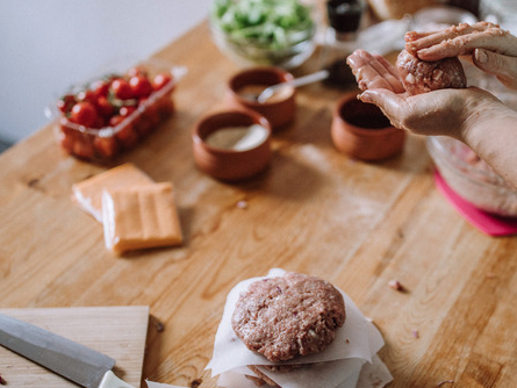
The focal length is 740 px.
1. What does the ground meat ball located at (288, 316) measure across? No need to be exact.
4 in
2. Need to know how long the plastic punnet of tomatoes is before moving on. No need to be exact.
8 in
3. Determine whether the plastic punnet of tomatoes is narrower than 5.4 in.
Yes
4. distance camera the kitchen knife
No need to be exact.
29 in
